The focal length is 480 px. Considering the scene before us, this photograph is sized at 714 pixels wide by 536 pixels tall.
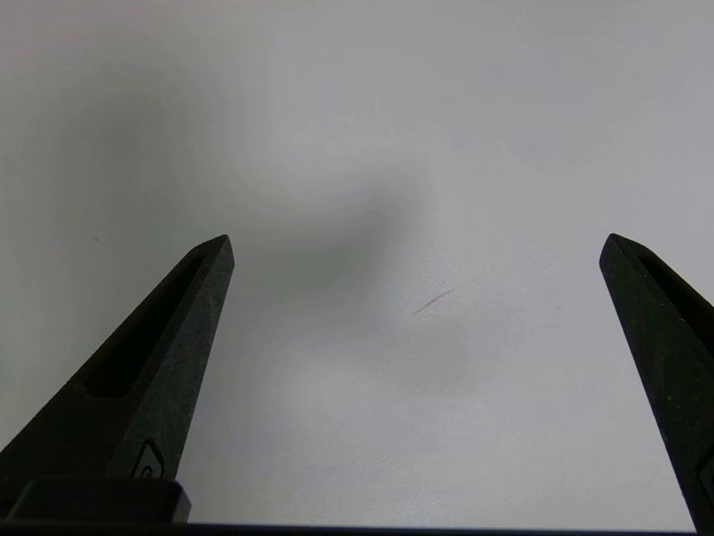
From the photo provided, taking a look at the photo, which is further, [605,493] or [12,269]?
[605,493]

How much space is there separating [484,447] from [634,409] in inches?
3.25

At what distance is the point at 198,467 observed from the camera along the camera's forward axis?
0.23 meters

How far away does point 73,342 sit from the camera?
222mm

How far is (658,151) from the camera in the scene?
0.25 meters

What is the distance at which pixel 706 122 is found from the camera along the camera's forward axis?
0.25 meters

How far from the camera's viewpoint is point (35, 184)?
0.732 feet

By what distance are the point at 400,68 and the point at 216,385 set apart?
178 mm

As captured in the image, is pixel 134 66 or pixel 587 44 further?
pixel 587 44

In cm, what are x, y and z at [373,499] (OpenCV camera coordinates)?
(0.8, 11.2, 23.2)

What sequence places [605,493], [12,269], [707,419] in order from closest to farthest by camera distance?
[707,419], [12,269], [605,493]

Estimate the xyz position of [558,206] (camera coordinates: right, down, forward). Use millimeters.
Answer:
(104, -32, 245)

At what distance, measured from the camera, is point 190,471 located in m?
0.23

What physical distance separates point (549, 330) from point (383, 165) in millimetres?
118

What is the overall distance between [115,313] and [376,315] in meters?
0.12

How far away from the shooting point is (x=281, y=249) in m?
0.23

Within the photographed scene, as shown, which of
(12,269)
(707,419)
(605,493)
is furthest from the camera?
(605,493)

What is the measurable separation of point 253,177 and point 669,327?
0.618 feet

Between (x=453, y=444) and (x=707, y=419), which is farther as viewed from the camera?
(x=453, y=444)

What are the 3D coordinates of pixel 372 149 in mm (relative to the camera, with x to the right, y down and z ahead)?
(8, -58, 237)

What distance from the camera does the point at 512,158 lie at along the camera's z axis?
0.24m

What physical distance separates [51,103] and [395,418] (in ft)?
0.71

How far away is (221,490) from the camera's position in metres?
0.23
